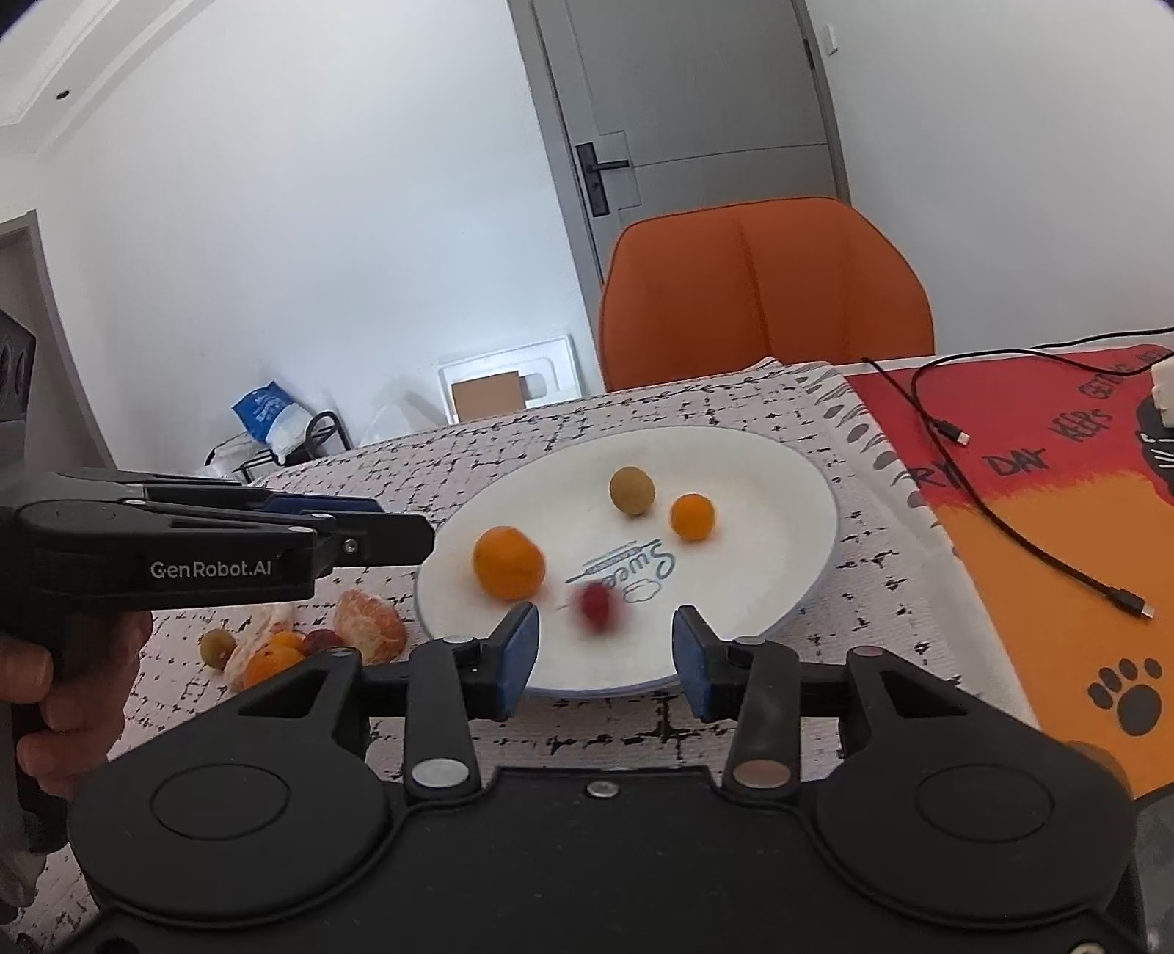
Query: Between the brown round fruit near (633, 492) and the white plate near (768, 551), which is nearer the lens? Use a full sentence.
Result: Between the brown round fruit near (633, 492) and the white plate near (768, 551), the nearer to the camera turns out to be the white plate.
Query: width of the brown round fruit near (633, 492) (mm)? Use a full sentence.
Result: The brown round fruit near (633, 492) measures 29 mm across.
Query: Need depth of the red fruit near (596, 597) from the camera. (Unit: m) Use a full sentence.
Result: The distance between the lens and the red fruit near (596, 597) is 0.263 m.
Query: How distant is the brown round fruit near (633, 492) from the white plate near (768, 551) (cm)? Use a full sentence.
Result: The distance of the white plate near (768, 551) from the brown round fruit near (633, 492) is about 8.6 cm.
